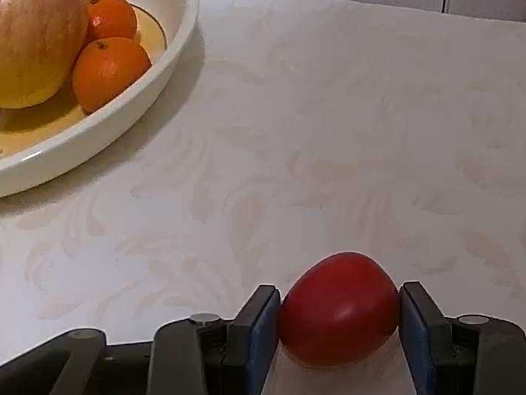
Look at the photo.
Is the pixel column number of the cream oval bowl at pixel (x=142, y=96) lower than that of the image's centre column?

yes

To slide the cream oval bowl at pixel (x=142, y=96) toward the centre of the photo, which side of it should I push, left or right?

left

